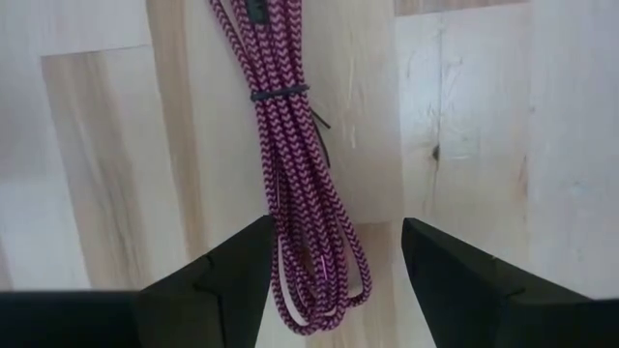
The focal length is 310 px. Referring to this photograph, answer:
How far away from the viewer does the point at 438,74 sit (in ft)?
0.36

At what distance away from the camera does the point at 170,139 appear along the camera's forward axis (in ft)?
0.42

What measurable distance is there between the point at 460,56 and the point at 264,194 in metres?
0.09

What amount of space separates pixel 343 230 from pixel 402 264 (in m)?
0.03

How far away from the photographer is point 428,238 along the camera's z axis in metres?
0.09

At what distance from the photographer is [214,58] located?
119 mm

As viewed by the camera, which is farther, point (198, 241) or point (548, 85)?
point (198, 241)

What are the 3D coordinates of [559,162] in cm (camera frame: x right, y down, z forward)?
(8.9, -0.5, 11.2)

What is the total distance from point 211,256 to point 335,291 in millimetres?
60

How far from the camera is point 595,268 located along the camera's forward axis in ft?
0.39

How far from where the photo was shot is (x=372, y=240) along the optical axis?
4.96 inches

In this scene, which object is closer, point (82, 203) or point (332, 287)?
point (332, 287)

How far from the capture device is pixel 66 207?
14.0cm

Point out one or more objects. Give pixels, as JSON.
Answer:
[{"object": "pink braided USB cable", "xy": [294, 174]}]

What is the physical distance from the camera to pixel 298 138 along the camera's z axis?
110mm

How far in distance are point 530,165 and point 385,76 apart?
6.1 centimetres

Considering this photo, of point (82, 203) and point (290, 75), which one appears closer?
point (290, 75)

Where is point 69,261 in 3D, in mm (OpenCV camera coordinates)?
(-112, 39, 145)
